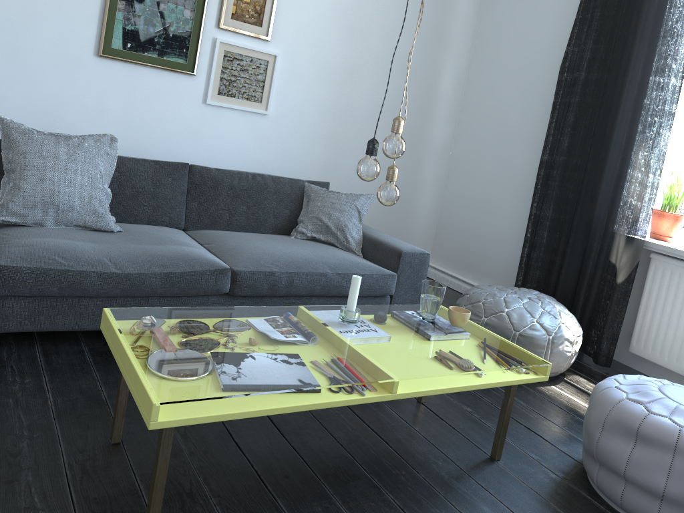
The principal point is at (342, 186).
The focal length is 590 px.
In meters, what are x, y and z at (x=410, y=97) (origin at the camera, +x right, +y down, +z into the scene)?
(0.52, -0.68, 4.48)

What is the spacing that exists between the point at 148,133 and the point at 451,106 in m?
2.39

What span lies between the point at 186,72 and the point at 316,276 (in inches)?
60.1

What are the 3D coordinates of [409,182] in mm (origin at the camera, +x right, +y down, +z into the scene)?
(527, -34, 4622)

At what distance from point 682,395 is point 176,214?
2479 millimetres

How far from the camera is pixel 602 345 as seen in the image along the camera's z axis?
335 cm

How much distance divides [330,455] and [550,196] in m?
2.39

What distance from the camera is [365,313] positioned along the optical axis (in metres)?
11.9

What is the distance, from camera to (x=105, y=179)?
2883 mm

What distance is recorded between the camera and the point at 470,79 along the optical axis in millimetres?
4694

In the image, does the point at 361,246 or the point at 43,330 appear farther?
the point at 361,246

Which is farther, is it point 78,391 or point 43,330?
point 43,330

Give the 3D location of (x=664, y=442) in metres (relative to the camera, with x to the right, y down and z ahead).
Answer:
(1.01, 0.80, 1.84)

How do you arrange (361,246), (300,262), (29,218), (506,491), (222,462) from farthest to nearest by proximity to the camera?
(361,246) → (300,262) → (29,218) → (506,491) → (222,462)

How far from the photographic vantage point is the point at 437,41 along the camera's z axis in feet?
14.8

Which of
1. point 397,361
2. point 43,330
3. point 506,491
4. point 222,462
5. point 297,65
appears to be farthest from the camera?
point 397,361

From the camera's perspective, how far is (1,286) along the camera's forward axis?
216cm

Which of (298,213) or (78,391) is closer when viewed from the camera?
(78,391)

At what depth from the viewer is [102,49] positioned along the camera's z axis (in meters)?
3.26

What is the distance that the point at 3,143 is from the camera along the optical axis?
2.67m

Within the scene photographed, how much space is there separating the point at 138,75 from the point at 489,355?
28.2 ft

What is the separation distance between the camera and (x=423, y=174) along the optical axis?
4.69m

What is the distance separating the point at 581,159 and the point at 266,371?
8.32 meters
